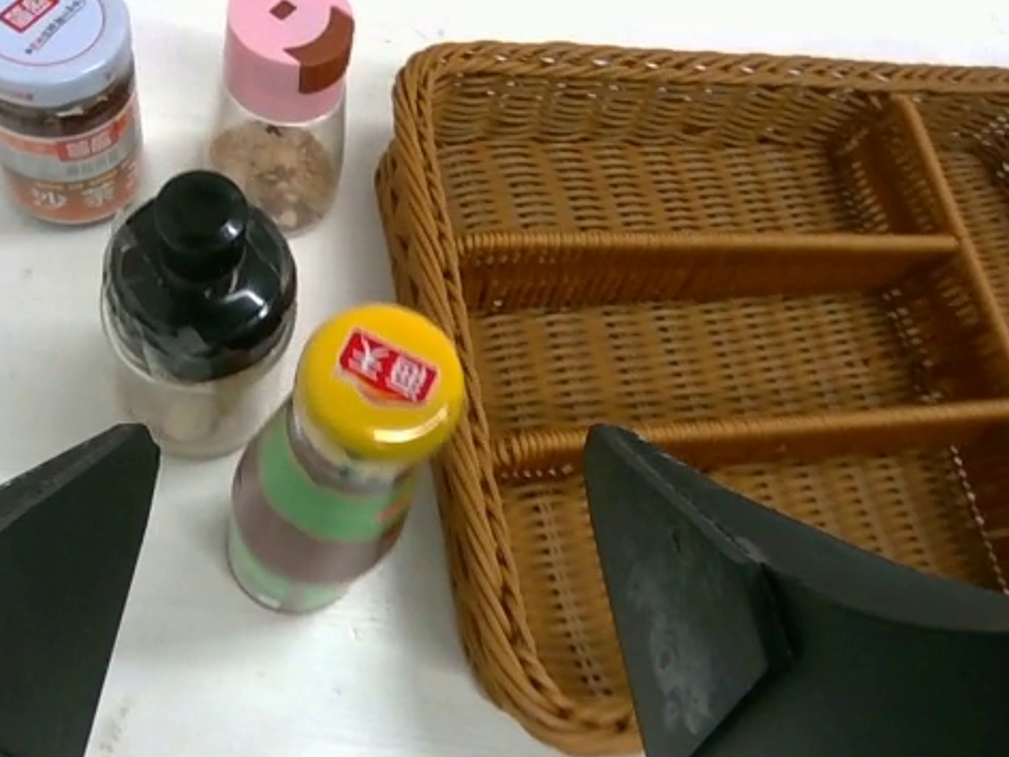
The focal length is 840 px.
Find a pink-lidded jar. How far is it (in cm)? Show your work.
Position in the image: (276, 142)
Edges: (222, 92), (345, 109)
Size in the image = √((345 − 222)² + (109 − 92)²) = 124 px
True size ≈ 4.8 cm
Distance from the camera = focal length × true size / size in the image = 840 × 4.8 / 124 = 32.5 cm
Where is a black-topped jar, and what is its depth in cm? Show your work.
Position in the image: (202, 281)
Edges: (103, 314), (293, 314)
Size in the image = 293 − 103 = 190 px
True size ≈ 5.7 cm
Distance from the camera = focal length × true size / size in the image = 840 × 5.7 / 190 = 25.2 cm
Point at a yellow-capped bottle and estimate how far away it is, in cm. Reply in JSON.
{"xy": [326, 480], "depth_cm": 17.8}
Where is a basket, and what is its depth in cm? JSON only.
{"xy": [800, 270], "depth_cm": 39.3}
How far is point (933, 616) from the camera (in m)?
0.06
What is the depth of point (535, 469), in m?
0.33
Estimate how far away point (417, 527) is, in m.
0.35
